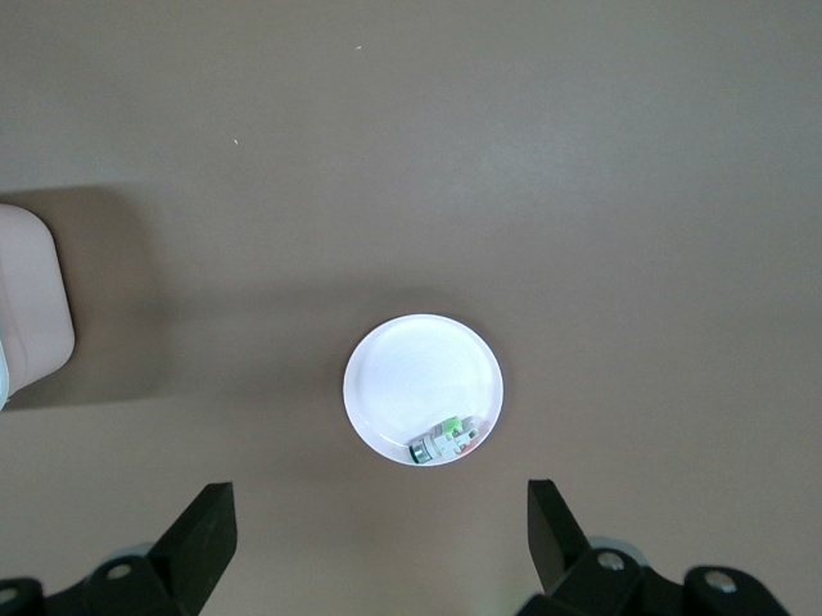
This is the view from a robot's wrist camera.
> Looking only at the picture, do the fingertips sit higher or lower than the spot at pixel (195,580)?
Higher.
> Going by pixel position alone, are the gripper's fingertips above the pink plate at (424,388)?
No.
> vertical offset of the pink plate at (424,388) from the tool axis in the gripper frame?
81mm down.
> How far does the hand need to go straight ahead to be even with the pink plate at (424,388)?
About 417mm.
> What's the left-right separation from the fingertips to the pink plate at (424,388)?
27mm to the right.
